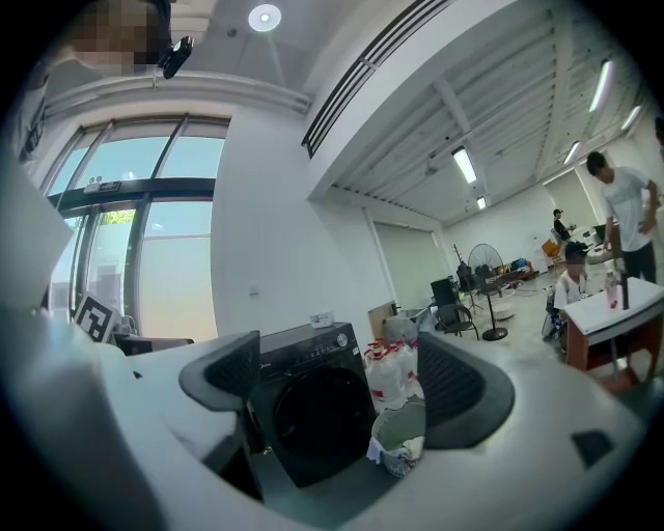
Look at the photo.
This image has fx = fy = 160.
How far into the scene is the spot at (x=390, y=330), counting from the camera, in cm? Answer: about 198.1 cm
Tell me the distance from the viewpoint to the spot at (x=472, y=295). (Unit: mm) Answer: about 3448 mm
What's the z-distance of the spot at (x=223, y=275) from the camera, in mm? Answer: about 1278 mm
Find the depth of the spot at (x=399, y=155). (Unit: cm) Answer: about 190.5 cm
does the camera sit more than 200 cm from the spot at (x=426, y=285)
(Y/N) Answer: Y
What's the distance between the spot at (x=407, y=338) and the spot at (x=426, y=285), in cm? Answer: about 242.3 cm
